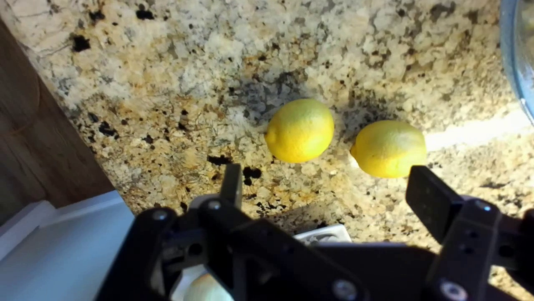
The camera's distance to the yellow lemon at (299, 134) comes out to 10.9 inches.
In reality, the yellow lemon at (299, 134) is 2.6 inches wide.
